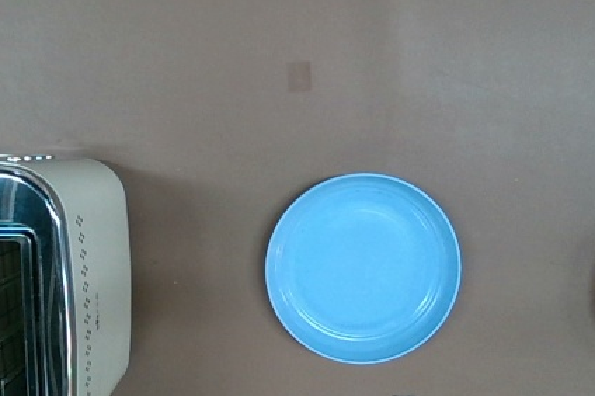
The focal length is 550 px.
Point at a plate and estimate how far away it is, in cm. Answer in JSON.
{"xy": [362, 273], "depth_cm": 56.6}
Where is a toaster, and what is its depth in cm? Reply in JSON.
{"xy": [28, 228], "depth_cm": 38.8}
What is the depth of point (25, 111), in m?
0.557
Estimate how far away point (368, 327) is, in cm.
57.1
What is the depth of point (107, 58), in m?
0.550
